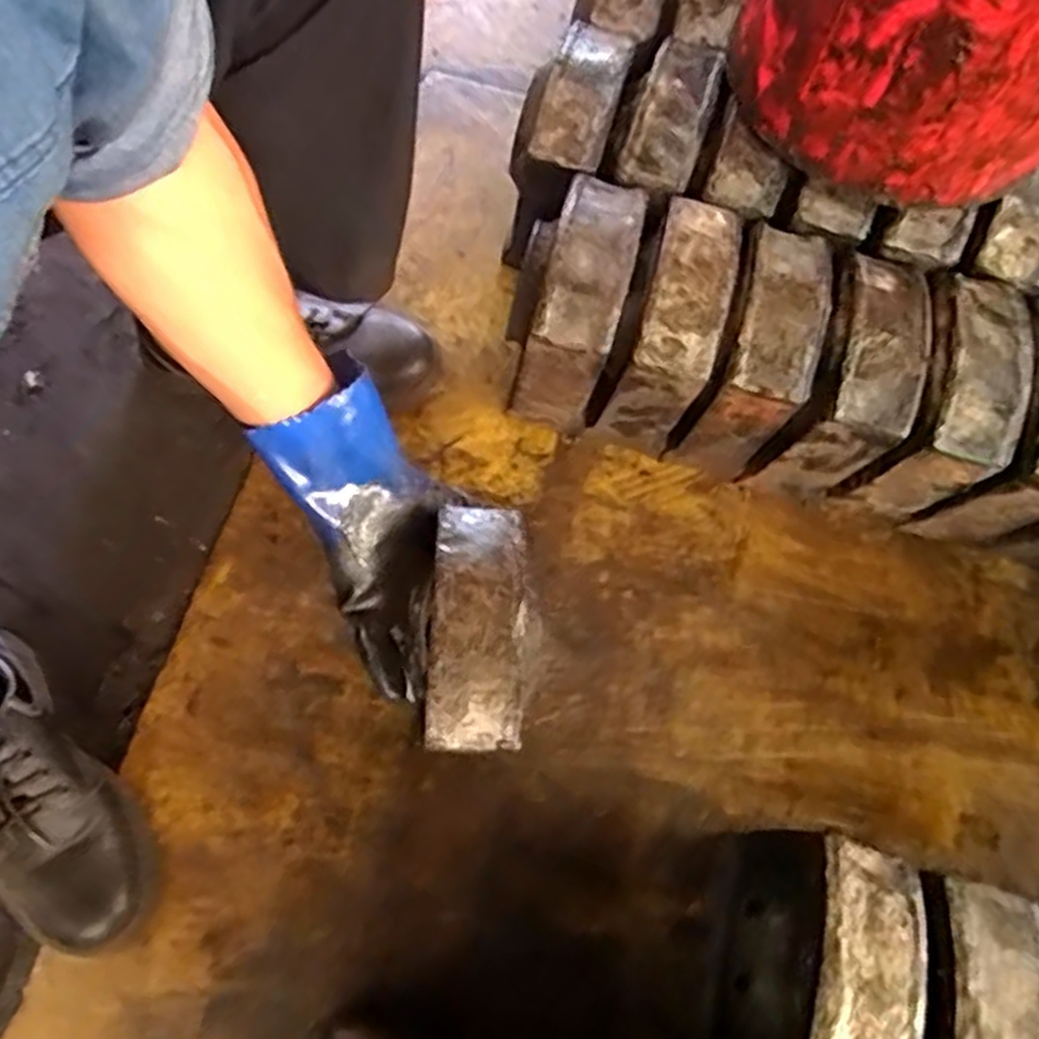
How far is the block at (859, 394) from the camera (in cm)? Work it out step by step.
Opposite edges: (919, 271), (806, 495)
Real size: about 21.4 cm
Size in pixels = sqrt((919 - 806)^2 + (495 - 271)^2) = 251 px
Focal length: about 790 px
Depth = focal length * real size / size in pixels = 790 * 21.4 / 251 = 67.4 cm
